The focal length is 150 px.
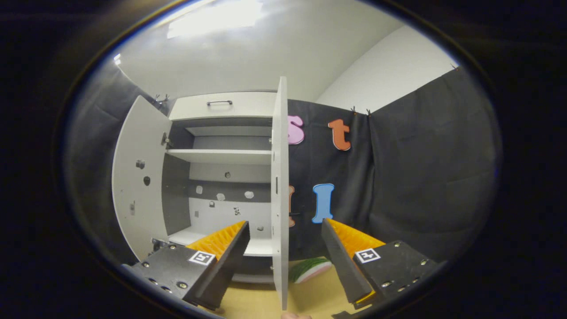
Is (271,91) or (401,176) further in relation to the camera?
(401,176)

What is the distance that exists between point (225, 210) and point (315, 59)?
223.6 centimetres

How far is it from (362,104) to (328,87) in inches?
45.28

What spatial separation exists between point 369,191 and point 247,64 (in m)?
2.250

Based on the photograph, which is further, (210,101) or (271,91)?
(271,91)

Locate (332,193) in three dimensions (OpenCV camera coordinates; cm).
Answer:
(32.4, 23.4, 85.0)

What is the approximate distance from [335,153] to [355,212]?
1.604 ft

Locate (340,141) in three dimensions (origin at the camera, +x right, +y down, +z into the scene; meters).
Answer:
(0.413, -0.166, 0.934)

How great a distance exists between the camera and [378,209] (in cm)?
78.6

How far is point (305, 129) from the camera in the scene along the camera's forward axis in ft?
2.995

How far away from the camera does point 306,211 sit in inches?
31.30

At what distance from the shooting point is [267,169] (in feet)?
2.561

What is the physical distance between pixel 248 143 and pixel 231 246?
0.706m

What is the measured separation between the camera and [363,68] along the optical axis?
1201 millimetres

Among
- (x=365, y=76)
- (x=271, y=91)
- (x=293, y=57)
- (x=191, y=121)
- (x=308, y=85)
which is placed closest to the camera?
(x=191, y=121)

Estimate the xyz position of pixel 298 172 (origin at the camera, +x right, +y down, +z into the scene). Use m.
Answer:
(0.096, 0.069, 0.841)

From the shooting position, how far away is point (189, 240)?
0.443m

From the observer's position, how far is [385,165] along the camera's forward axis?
2.718ft

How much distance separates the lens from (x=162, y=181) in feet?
1.345

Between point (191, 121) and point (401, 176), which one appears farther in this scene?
point (401, 176)

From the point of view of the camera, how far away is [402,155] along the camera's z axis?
69.9 centimetres

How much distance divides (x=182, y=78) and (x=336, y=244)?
2698 millimetres

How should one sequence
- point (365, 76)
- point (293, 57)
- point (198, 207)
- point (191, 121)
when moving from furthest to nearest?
point (293, 57) > point (365, 76) > point (198, 207) > point (191, 121)
